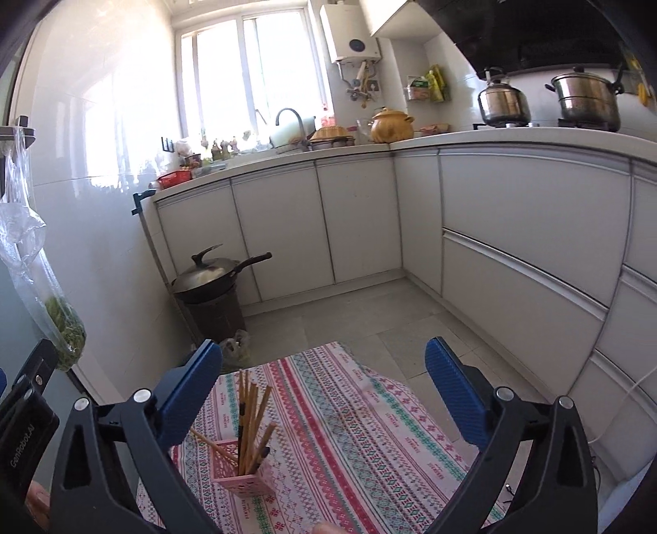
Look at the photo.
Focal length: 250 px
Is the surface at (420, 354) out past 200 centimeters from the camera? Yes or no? no
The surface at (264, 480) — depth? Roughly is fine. 27 centimeters
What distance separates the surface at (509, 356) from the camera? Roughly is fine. 69 centimeters
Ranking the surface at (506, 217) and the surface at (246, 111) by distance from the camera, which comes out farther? the surface at (246, 111)
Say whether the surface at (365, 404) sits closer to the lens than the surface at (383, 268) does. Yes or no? yes
